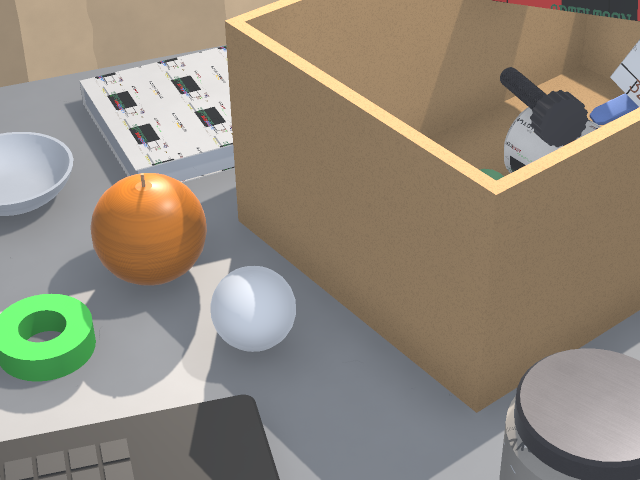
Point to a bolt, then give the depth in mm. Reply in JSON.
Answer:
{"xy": [548, 111], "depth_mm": 889}

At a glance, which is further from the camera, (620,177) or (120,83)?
(120,83)

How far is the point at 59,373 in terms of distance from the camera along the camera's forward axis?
2.683 feet

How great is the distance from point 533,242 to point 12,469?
33.6 cm

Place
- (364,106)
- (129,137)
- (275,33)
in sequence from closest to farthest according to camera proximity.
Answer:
(364,106)
(275,33)
(129,137)

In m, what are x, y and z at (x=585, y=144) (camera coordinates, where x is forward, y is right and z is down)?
(0.723, 0.153, -0.055)

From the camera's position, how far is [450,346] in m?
0.783

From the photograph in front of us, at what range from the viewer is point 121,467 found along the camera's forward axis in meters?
0.741

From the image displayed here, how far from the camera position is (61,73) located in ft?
4.337

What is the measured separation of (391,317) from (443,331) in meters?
0.054

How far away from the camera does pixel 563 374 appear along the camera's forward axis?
63.2 cm

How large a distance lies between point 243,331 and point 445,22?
32.2cm

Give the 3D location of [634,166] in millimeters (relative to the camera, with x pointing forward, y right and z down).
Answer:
(765, 192, -45)

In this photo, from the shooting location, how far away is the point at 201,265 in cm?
91.0

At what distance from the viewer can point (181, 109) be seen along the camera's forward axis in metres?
1.034

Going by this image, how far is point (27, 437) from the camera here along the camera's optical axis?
76.2cm

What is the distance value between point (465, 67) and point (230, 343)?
339 mm

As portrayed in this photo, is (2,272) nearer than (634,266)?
No
